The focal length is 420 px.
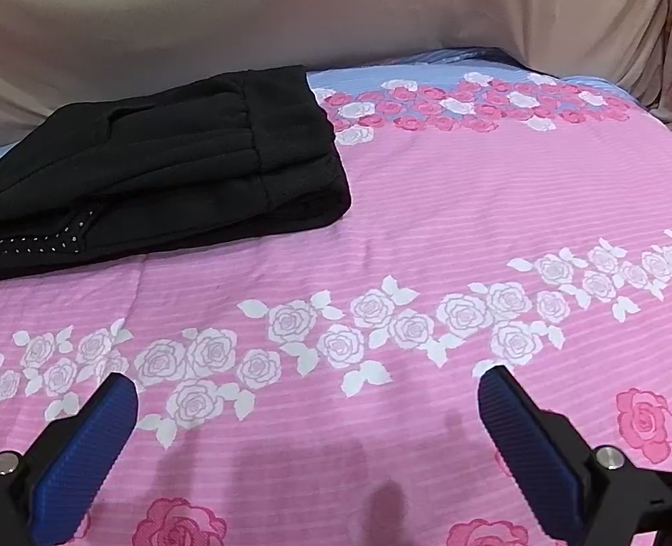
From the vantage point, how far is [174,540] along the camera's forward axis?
13.7 cm

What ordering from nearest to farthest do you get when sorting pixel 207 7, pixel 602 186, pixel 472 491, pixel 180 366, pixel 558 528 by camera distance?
pixel 558 528
pixel 472 491
pixel 180 366
pixel 602 186
pixel 207 7

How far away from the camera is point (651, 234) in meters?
0.247

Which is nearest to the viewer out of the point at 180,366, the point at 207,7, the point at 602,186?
the point at 180,366

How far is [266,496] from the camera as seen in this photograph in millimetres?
152

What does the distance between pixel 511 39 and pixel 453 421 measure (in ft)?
1.589

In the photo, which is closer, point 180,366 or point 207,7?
point 180,366

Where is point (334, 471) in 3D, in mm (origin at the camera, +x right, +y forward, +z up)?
(0, 159, -81)

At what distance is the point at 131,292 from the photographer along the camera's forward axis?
234 mm

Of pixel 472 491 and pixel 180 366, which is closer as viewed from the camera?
pixel 472 491

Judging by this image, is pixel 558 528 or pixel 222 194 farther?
pixel 222 194

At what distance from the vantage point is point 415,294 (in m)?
0.221

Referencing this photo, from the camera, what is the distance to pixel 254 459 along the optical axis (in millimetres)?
164

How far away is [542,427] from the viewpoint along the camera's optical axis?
0.087m

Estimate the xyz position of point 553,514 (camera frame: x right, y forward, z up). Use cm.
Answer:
(4.8, 7.1, -5.2)

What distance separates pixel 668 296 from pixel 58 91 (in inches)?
25.70

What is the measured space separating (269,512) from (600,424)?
0.150m

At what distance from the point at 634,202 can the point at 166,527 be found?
370 millimetres

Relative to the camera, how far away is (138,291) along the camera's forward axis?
0.770 ft

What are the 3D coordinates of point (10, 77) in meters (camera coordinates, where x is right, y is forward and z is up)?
(-0.412, 0.375, 0.247)

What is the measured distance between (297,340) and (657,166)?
36.5 cm

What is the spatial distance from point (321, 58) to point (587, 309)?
40.5 cm

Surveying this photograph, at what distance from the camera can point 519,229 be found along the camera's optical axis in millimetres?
256
